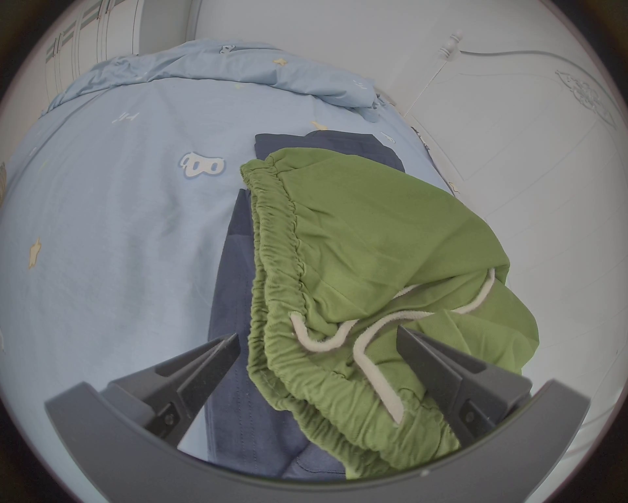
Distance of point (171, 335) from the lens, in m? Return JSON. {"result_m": 0.085}
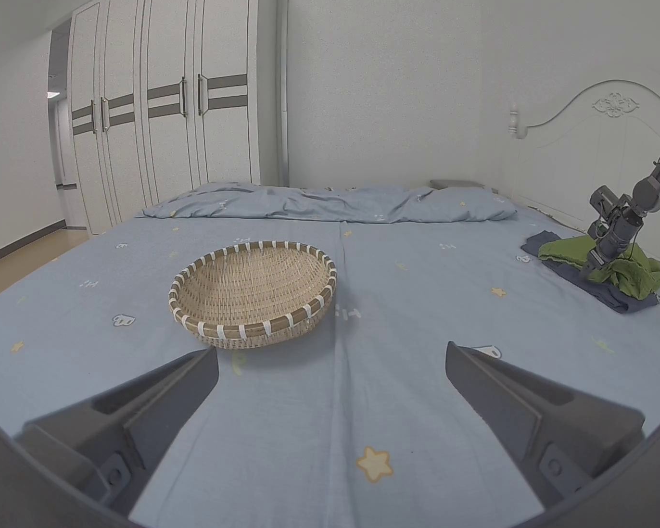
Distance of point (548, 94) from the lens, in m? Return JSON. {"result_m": 0.821}
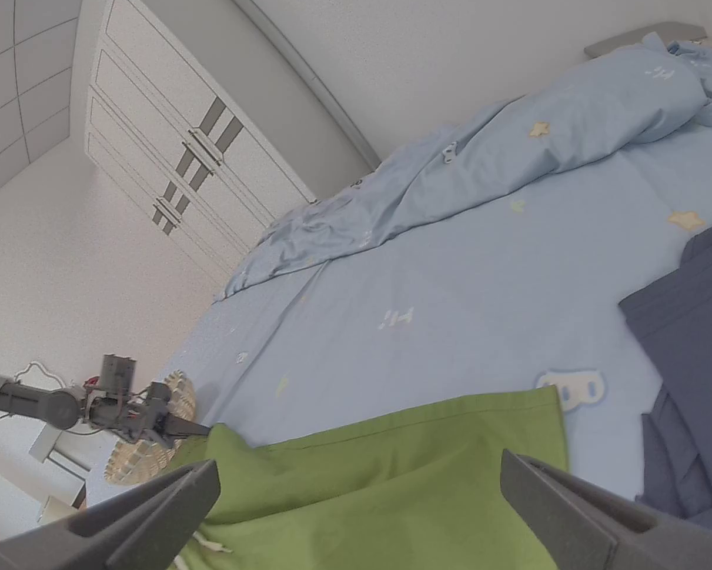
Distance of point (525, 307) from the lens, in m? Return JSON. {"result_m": 0.267}
